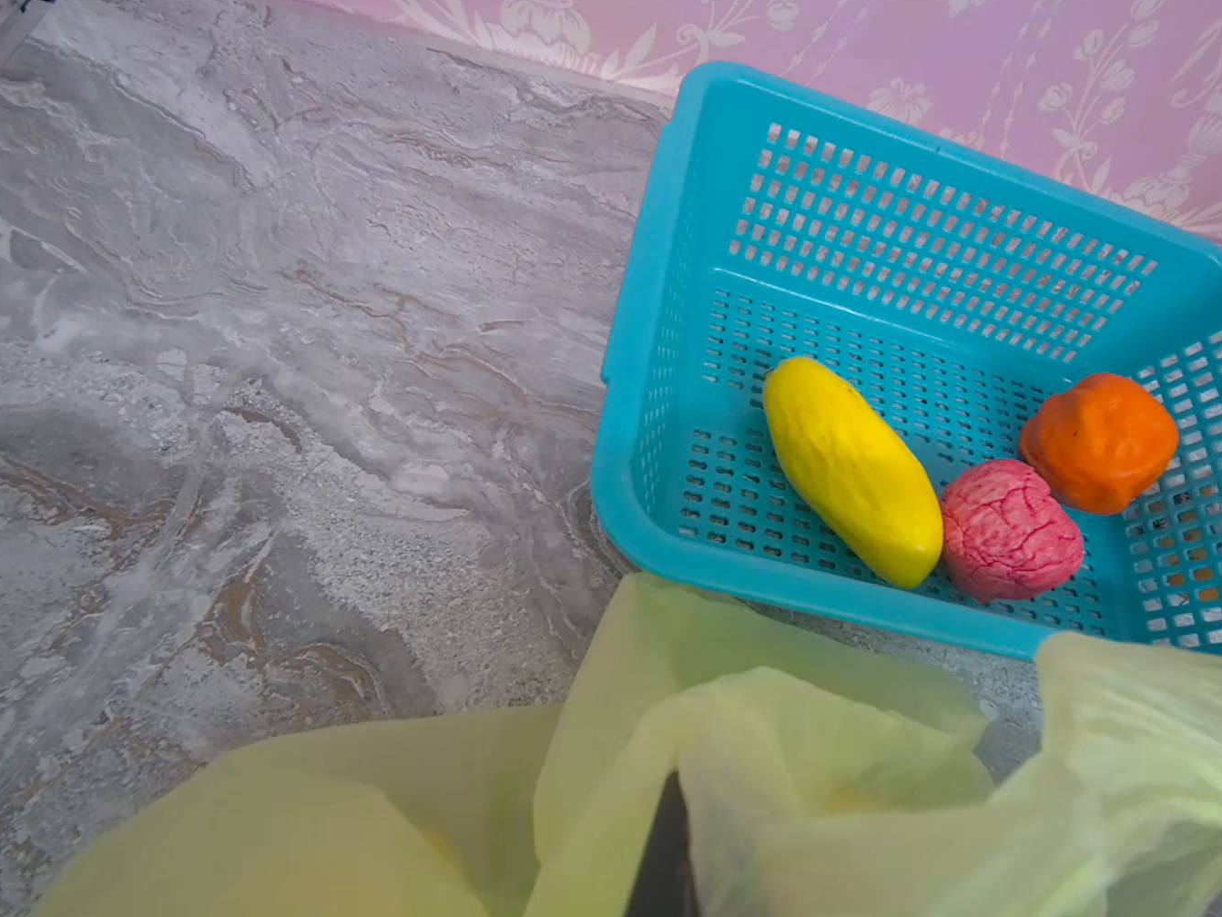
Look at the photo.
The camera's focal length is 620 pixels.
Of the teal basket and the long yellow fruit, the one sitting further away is the teal basket.
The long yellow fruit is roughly 53 mm across.
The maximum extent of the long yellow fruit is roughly 120 mm.
